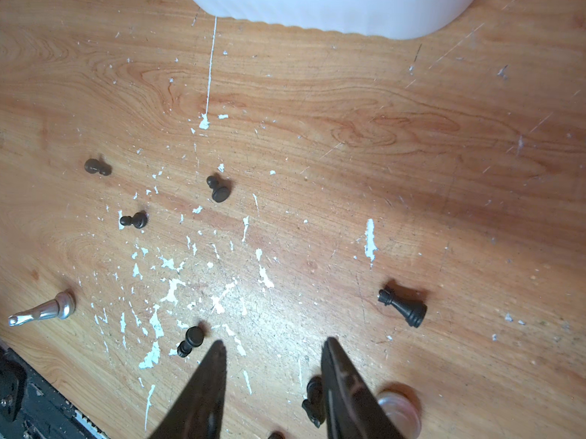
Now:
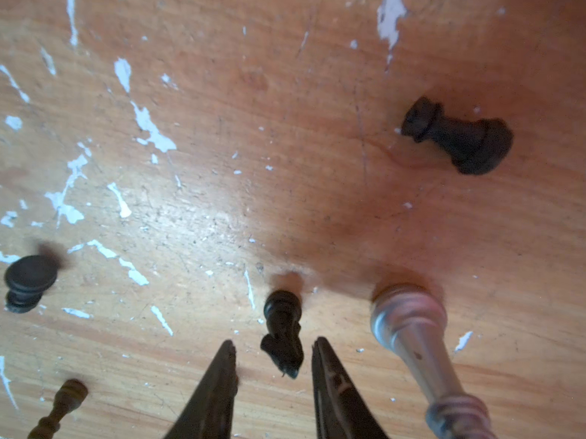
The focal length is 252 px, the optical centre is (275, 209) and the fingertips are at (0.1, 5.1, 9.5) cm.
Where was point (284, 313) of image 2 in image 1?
[318, 391]
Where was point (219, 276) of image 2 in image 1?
[284, 359]
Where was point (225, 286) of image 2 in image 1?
[286, 367]
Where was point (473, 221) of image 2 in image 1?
[430, 355]
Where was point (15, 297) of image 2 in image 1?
[183, 347]
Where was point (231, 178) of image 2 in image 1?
[297, 305]
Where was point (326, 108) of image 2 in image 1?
[343, 281]
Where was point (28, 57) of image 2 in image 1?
[224, 243]
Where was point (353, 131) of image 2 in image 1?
[356, 293]
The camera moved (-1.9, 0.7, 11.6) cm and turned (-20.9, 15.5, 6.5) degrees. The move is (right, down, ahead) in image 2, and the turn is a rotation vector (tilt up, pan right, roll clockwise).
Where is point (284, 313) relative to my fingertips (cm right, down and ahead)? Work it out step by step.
In image 1: (318, 391)
Lens distortion: small, but non-square pixels can throw off triangulation
Depth by eye ≈ 11.0 cm
Right of the camera ≈ 0.4 cm
Down from the camera ≈ 4.3 cm
From the fingertips = (right, down, depth) - fingertips = (0.4, 4.3, 11.0) - (0.1, 5.1, 9.5) = (0.3, -0.8, 1.5) cm
Would closing now pinch that exact spot? no
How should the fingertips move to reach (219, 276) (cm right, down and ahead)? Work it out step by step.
In image 1: (284, 359)
Lens distortion: small, but non-square pixels can throw off triangulation
Depth by eye ≈ 11.8 cm
Right of the camera ≈ -2.6 cm
Down from the camera ≈ 2.9 cm
From the fingertips = (right, down, depth) - fingertips = (-2.6, 2.9, 11.8) - (0.1, 5.1, 9.5) = (-2.7, -2.2, 2.3) cm
Would closing now pinch that exact spot? no
